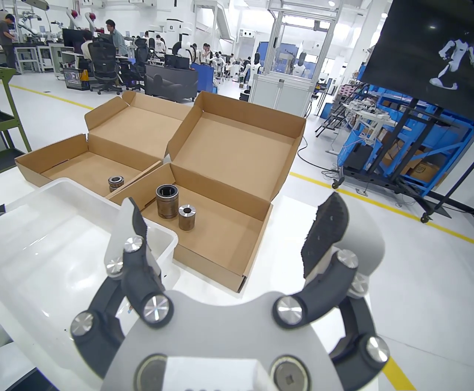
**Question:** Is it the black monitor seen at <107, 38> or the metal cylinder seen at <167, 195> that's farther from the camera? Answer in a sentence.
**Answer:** Of the pair the black monitor seen at <107, 38> and the metal cylinder seen at <167, 195>, the one farther out is the black monitor.

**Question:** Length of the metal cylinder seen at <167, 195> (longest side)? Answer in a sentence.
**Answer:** Taking its longest dimension, the metal cylinder seen at <167, 195> measures about 83 mm.

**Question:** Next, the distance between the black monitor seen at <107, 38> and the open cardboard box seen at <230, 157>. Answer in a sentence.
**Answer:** A straight line from the black monitor seen at <107, 38> to the open cardboard box seen at <230, 157> would be 3860 mm long.

